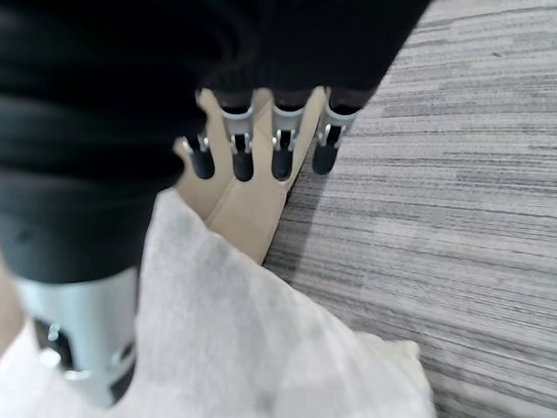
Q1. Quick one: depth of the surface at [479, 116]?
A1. 495 mm

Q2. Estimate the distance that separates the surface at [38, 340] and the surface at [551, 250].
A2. 515 mm

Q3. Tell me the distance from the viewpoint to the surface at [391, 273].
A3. 409 mm

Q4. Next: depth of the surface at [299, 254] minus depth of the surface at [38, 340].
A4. 416 mm

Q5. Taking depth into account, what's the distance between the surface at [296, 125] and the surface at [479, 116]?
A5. 525 mm

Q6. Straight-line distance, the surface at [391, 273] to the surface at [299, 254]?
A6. 146 mm

